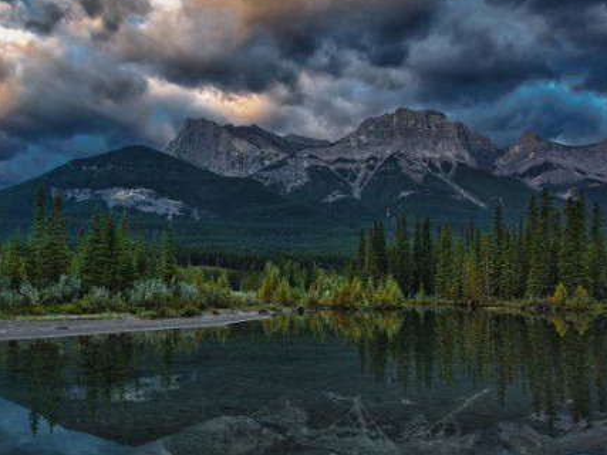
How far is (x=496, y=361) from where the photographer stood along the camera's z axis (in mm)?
32328

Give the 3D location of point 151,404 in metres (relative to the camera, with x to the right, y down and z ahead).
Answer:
(-5.37, 6.27, 18.09)

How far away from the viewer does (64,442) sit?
13125mm

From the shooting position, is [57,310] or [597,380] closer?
[597,380]

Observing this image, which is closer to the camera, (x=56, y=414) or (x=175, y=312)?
(x=56, y=414)

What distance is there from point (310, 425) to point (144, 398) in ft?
21.6

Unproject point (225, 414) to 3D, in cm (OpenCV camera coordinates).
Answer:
(-260, 617, 1726)

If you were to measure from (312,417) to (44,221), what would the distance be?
64648mm

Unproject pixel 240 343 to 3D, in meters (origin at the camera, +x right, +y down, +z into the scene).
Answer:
(-4.99, 9.07, 41.33)

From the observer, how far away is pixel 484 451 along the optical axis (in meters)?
14.6

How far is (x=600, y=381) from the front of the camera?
25943mm

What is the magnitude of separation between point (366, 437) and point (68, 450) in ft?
26.5

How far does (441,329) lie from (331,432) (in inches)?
1759

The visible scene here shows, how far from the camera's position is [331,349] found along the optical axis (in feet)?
129

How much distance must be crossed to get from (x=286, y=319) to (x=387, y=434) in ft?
201

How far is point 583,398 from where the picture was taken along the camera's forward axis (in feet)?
71.8

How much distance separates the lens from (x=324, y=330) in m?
57.1

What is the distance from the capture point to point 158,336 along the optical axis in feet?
141

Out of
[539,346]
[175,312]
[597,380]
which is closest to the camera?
[597,380]

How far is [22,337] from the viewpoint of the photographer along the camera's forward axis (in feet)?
120

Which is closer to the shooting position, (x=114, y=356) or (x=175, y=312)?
(x=114, y=356)

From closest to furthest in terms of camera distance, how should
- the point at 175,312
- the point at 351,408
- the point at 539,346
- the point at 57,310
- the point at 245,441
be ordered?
the point at 245,441 → the point at 351,408 → the point at 539,346 → the point at 57,310 → the point at 175,312

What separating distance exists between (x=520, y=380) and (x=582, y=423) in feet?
26.3
